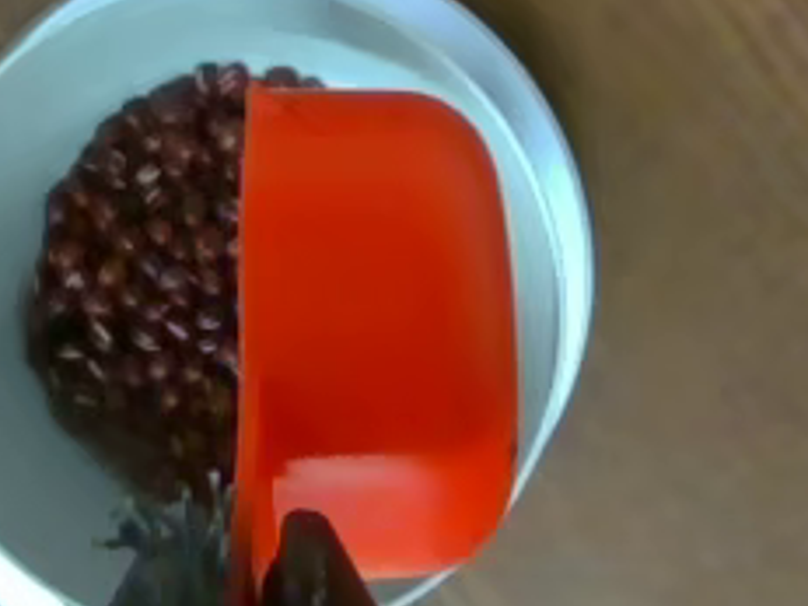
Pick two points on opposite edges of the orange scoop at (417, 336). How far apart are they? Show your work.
Physical size ≈ 2.6 cm
Endpoints: (242, 334), (514, 338)
Size in pixels = √((514 - 242)² + (338 - 334)²) = 272 px
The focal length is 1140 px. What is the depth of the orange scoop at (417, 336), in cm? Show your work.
Distance = focal length · physical size / size in pixels = 1140 · 2.6 / 272 = 10.9 cm
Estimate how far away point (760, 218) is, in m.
0.277
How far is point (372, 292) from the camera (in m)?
0.106
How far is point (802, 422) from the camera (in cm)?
27.5
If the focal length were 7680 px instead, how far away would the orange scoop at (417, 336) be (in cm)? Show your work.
Distance = focal length · physical size / size in pixels = 7680 · 2.6 / 272 = 73.4 cm
